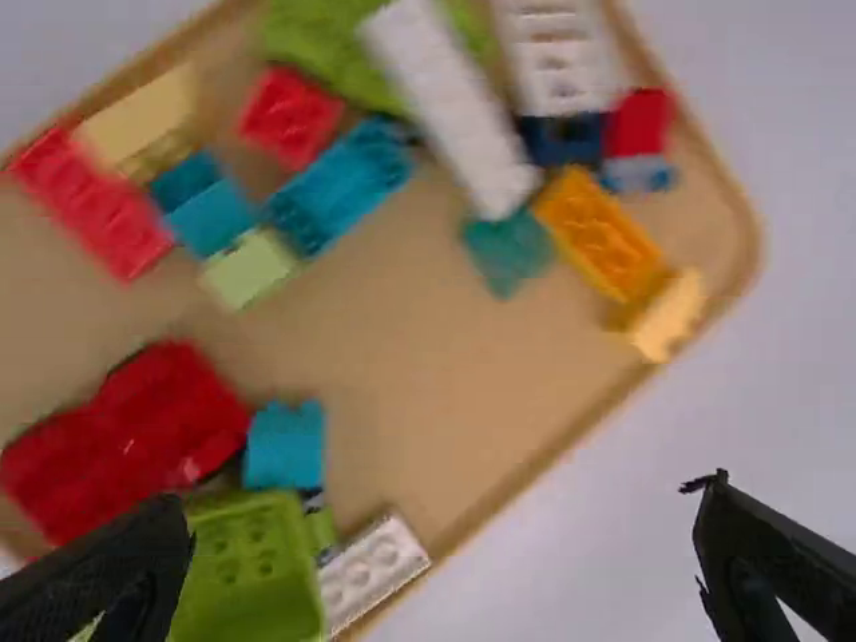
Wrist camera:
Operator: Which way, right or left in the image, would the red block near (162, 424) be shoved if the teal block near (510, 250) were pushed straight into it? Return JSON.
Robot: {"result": "left"}
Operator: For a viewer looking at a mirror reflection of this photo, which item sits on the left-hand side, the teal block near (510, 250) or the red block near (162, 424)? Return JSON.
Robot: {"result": "the teal block"}
